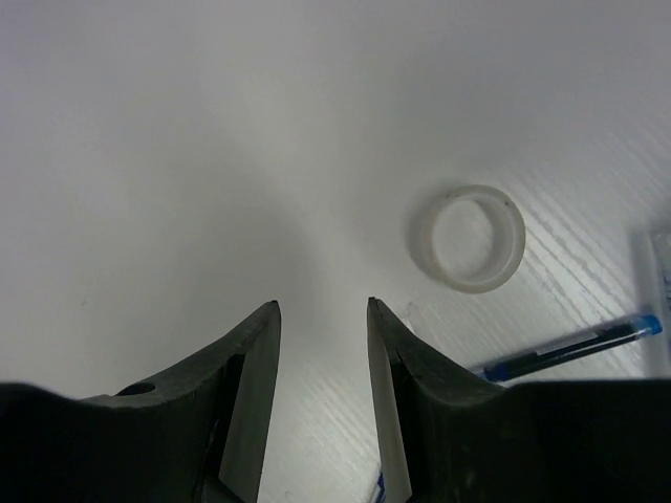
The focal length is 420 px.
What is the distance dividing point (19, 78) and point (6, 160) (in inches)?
2.06

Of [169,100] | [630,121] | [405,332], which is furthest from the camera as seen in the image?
[169,100]

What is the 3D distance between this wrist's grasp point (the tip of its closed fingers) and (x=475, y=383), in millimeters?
80

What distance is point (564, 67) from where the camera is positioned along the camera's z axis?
0.202 meters

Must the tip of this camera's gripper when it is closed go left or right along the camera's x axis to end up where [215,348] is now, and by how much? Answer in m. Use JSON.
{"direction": "left", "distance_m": 0.024}

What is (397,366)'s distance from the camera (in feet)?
0.286

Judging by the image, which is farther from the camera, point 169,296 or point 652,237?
point 169,296

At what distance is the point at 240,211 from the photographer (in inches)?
9.33

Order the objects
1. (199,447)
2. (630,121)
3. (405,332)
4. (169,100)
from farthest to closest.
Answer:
(169,100) > (630,121) > (405,332) > (199,447)

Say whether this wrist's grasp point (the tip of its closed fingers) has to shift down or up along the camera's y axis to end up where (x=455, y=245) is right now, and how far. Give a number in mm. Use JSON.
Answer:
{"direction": "up", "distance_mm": 24}

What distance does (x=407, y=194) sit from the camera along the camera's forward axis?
220 millimetres

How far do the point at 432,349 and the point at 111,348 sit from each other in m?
0.232

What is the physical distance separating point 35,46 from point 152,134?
0.097m

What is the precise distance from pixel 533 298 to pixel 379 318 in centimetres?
12.7

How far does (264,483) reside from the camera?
0.245 m

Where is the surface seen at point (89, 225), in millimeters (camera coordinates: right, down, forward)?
(-154, -18, 255)

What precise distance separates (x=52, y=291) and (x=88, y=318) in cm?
3.0

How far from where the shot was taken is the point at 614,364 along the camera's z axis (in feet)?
0.679

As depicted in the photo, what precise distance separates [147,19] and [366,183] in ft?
0.532

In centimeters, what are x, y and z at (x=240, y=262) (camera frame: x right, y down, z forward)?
(-5.6, 0.5, 23.9)

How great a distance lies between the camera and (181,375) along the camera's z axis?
8.2cm

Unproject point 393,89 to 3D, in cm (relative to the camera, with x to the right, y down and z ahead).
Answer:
(3.0, -8.7, 21.8)

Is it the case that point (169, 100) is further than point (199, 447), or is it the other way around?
point (169, 100)

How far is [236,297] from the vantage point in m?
0.241

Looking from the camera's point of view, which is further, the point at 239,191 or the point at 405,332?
the point at 239,191

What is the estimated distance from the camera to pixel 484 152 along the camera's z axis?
0.212 meters

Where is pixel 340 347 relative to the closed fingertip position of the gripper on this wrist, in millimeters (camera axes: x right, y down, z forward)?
(7, 33, 83)
